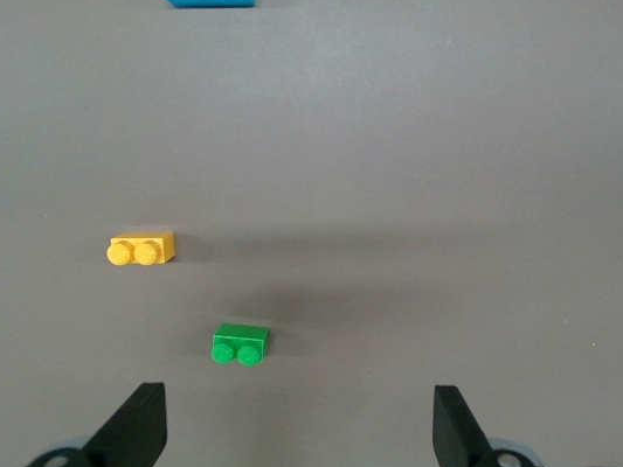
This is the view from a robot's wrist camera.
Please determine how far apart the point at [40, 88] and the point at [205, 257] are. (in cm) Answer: about 27.7 cm
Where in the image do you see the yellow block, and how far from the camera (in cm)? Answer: [139, 251], 53.1 cm
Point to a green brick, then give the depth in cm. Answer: [240, 344], 56.1 cm
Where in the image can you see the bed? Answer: not visible
